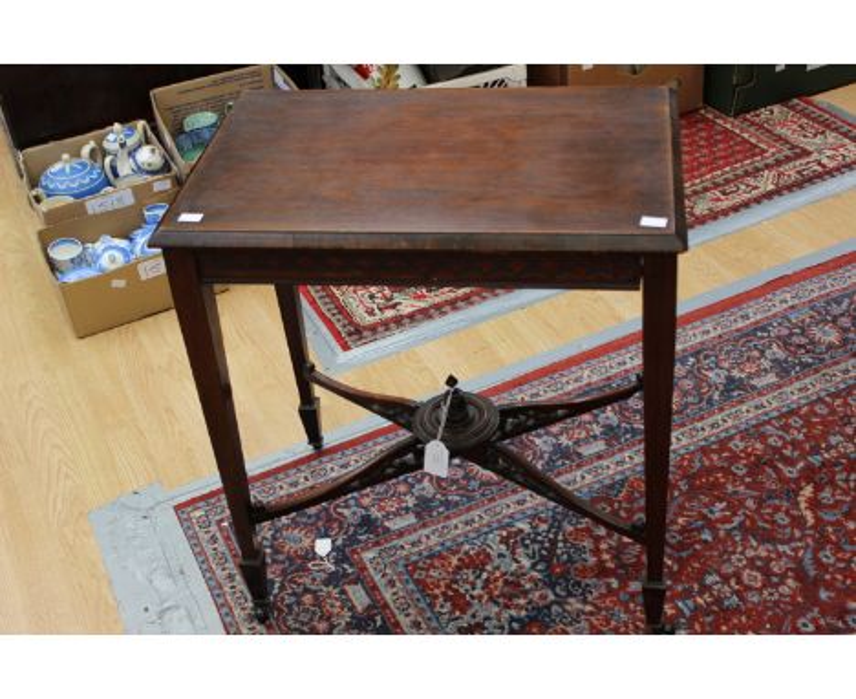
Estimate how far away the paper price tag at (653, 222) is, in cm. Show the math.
Edge pixels: (639, 221), (668, 223)
True span ≈ 3.7 cm
Span in the image = √((668 − 639)² + (223 − 221)²) = 29 px
Focal length ≈ 1110 px
Depth = focal length × true span / span in the image = 1110 × 3.7 / 29 = 141.6 cm
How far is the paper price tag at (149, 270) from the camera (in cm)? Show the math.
Edge pixels: (137, 272), (164, 263)
True span ≈ 6.7 cm
Span in the image = √((164 − 137)² + (272 − 263)²) = 28 px
Depth = focal length × true span / span in the image = 1110 × 6.7 / 28 = 265.6 cm
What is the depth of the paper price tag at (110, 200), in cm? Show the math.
Edge pixels: (86, 209), (133, 194)
True span ≈ 12.0 cm
Span in the image = √((133 − 86)² + (209 − 194)²) = 49 px
Depth = focal length × true span / span in the image = 1110 × 12.0 / 49 = 271.8 cm
